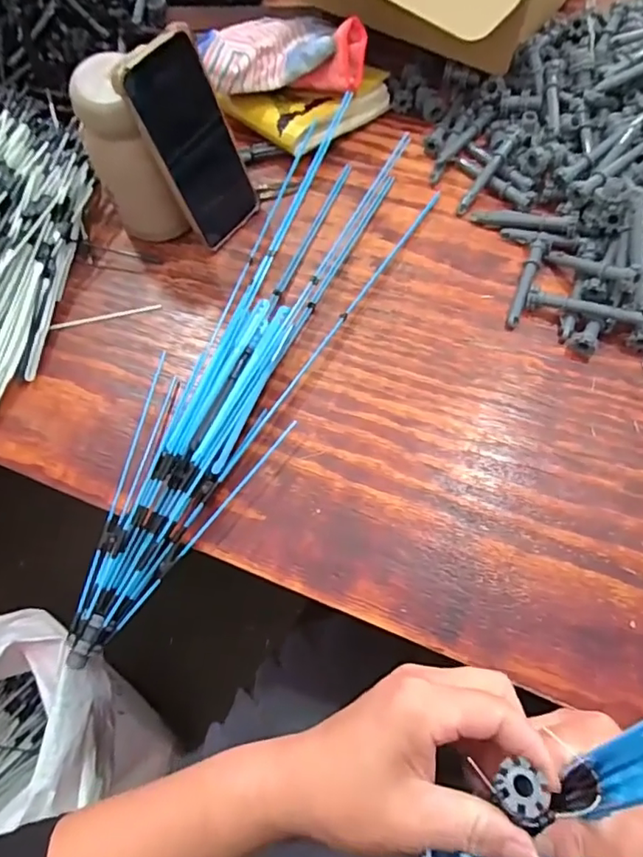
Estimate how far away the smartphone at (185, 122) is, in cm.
47.5
